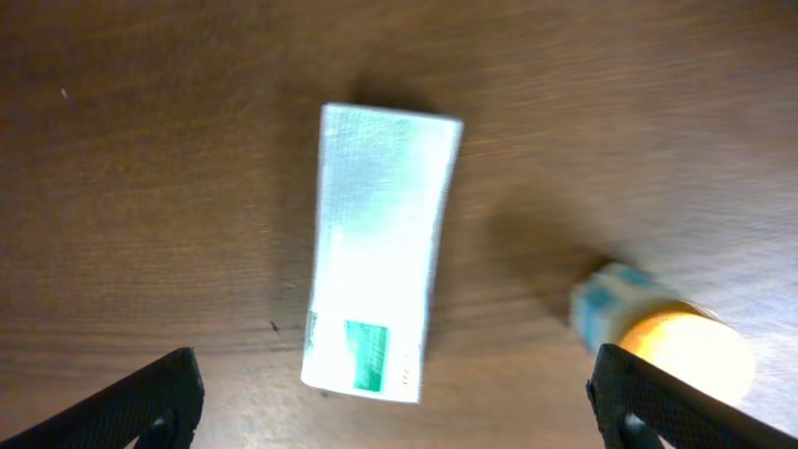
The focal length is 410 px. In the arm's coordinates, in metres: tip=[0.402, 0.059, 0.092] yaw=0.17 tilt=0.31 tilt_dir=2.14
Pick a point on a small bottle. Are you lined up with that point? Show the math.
Small bottle: pixel (632, 313)
Going straight down, the gripper lands at: (419, 279)
Offset right in the picture ≈ 0.076 m
Offset up in the picture ≈ -0.005 m
Picture right, in the arm's axes = (cos(yaw), sin(yaw)) = (cos(0.17), sin(0.17)) = (0.986, 0.169)
Picture up, in the arm's axes = (-sin(yaw), cos(yaw)) = (-0.169, 0.986)
Move = offset right * picture right + offset up * picture up = 0.076 * (0.986, 0.169) + (-0.005) * (-0.169, 0.986) = (0.076, 0.008) m
New position = tip + move = (0.402, 0.059) + (0.076, 0.008) = (0.478, 0.067) m
Length of the move = sqrt(0.076^2 + 0.008^2) = 0.076 m
Lined up (within 0.02 m)? 0.076 >= 0.02, so no
